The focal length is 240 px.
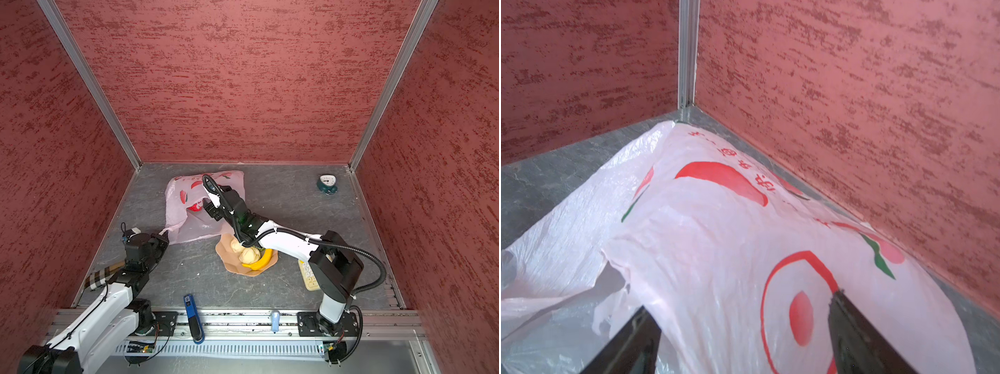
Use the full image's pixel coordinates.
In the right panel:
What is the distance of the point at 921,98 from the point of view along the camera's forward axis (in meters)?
0.359

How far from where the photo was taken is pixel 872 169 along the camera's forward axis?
1.491ft

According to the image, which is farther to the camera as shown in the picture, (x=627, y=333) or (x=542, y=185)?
(x=542, y=185)

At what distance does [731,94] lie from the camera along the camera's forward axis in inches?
23.47

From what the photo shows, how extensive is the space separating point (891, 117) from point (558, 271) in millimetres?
480

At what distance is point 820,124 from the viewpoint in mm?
480

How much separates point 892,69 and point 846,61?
72 millimetres

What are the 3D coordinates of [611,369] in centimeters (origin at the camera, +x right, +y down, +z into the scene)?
(-3.6, 4.4, 6.2)

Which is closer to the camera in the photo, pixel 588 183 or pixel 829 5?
pixel 588 183

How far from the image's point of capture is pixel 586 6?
1.326 ft

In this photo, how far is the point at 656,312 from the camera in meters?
0.088

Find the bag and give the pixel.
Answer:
[720,247]

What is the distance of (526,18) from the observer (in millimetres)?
354

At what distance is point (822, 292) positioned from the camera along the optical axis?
4.80 inches

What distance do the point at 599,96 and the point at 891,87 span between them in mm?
578

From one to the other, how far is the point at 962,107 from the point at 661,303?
43.7 cm

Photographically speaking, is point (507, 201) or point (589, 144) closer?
point (507, 201)

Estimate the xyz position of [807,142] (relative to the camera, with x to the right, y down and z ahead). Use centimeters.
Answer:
(12.4, -9.2, 51.6)
